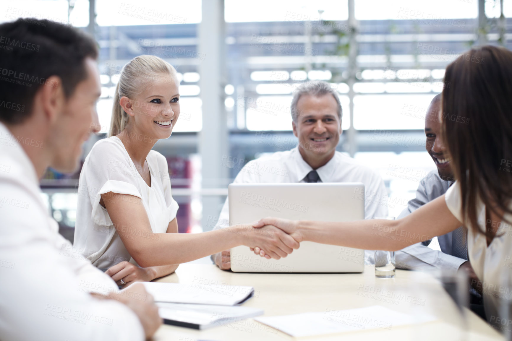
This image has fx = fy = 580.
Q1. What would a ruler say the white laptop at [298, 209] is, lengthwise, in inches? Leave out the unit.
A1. 13.0

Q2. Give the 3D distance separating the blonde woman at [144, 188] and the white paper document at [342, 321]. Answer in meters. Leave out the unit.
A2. 0.669

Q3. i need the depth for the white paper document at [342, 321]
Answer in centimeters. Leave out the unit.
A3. 110.4

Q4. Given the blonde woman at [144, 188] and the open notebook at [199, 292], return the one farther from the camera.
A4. blonde woman

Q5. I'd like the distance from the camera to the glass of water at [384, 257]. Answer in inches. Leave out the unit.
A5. 57.0

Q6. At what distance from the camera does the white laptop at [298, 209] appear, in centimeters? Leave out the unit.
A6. 143.6

